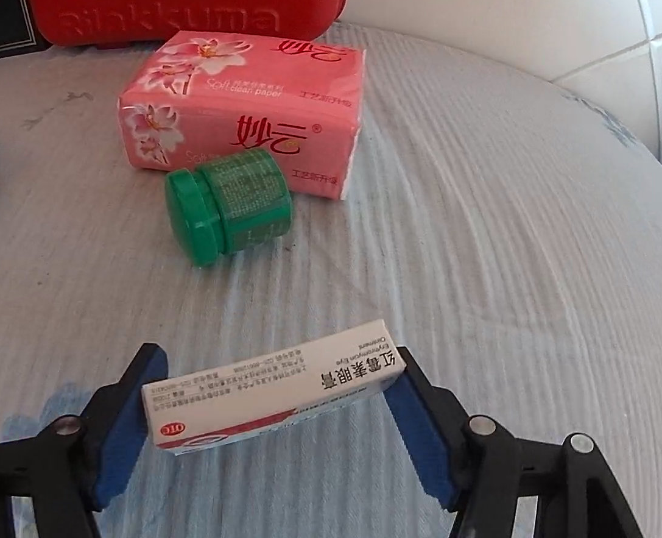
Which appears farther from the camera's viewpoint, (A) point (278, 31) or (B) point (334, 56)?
(A) point (278, 31)

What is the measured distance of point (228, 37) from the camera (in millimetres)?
180

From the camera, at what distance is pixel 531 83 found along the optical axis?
1.186ft

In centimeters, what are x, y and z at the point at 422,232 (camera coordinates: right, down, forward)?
(4.7, -1.8, 18.7)

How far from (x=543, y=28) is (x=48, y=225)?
538mm

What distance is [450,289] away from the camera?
171 mm

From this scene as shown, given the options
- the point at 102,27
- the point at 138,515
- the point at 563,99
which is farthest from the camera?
the point at 563,99

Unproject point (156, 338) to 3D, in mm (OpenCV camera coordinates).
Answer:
(-67, 28, 133)

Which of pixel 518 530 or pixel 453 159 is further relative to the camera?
pixel 453 159

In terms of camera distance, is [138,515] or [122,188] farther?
[122,188]

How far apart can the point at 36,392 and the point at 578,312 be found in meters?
0.265

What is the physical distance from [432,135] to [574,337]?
0.159 meters

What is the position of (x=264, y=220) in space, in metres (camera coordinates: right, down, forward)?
(-0.025, -0.019, 0.142)

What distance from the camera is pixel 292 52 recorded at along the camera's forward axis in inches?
6.90

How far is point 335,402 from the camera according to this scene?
97 mm

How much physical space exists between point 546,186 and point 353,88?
0.167 m

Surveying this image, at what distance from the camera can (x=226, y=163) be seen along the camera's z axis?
13.8 centimetres

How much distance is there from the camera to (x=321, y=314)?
0.152 metres

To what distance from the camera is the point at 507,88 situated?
32.9 cm

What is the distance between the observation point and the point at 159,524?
0.095 m

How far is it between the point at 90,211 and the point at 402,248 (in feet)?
0.520

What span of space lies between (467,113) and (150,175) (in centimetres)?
24.1

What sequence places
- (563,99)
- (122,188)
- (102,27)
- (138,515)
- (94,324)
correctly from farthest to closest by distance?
(563,99) > (102,27) > (122,188) > (94,324) > (138,515)
